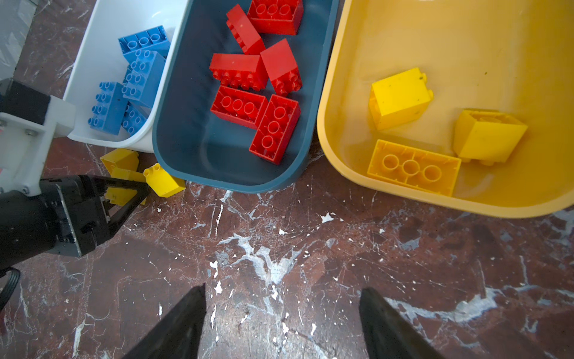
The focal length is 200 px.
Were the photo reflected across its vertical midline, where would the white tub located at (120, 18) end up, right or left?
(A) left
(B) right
(B)
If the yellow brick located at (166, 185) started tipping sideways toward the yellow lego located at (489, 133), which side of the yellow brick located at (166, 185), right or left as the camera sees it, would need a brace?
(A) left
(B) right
(B)
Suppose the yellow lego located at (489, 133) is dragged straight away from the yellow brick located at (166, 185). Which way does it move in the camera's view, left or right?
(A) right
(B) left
(A)
